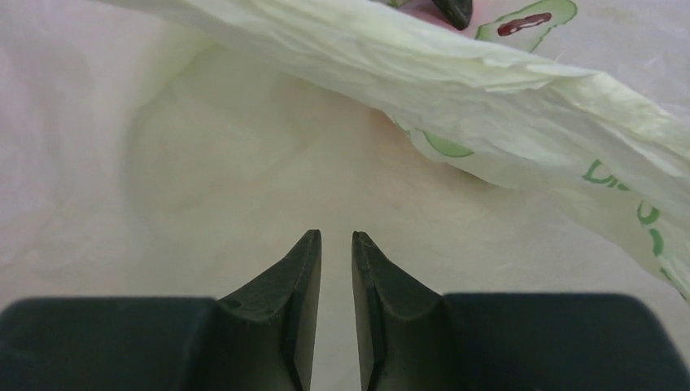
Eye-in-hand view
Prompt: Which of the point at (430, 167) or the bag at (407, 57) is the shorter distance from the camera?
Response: The bag at (407, 57).

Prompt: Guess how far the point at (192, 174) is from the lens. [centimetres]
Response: 23.9 centimetres.

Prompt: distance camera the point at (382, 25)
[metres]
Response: 0.120 metres.

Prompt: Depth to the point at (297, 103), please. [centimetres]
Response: 25.9 centimetres.

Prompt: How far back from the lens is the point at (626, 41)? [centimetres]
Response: 29.5 centimetres.

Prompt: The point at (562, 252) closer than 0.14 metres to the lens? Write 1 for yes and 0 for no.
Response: 0

